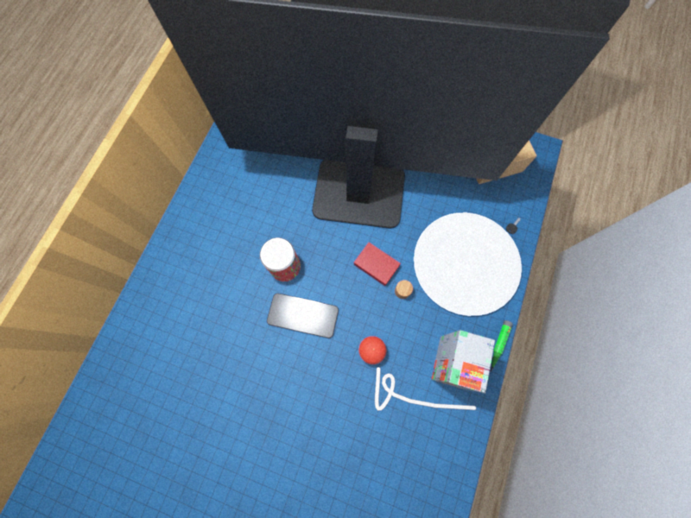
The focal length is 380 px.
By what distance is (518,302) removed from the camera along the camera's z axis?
87.4 centimetres

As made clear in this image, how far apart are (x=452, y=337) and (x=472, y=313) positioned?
5.30 inches

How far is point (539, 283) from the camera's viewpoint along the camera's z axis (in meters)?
1.565

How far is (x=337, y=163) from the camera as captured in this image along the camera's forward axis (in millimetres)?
966

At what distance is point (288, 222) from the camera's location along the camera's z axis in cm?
93.4

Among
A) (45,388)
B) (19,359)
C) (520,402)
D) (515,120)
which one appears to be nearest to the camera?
(515,120)

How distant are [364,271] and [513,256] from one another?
35.3 centimetres

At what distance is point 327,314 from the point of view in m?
0.862

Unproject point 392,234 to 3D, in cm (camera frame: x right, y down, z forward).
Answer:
(11.5, -6.0, 92.3)

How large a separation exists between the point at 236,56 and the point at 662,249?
112.7cm

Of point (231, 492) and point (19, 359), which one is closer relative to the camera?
point (19, 359)

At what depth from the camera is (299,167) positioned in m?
0.976

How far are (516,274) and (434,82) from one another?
513 millimetres

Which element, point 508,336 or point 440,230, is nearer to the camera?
point 508,336

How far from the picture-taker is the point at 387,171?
959 millimetres

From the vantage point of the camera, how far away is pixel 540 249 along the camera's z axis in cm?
160.5

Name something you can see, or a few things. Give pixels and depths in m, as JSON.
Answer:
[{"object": "plate", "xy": [467, 264], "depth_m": 0.896}, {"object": "box", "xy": [464, 361], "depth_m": 0.689}]

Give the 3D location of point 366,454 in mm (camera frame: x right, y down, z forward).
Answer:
(44, 410, 789)
